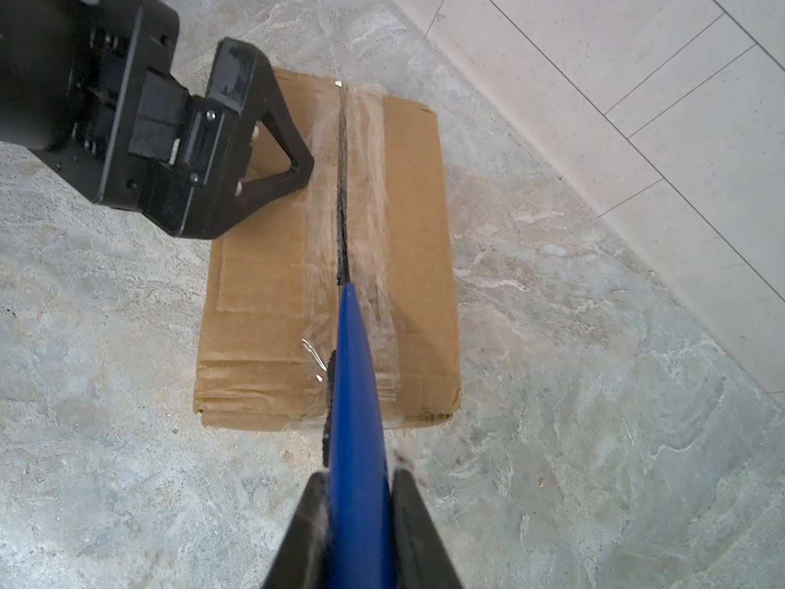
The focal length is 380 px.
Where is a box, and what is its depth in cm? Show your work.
Pixel: (366, 218)
Opposite edges: (211, 250), (450, 250)
Size in pixels = 450 - 211 = 239 px
Physical size ≈ 12.5 cm
Depth = focal length · physical size / size in pixels = 380 · 12.5 / 239 = 19.9 cm
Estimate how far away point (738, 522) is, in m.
0.407
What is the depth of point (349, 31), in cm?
46.7
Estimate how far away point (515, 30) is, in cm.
45.1
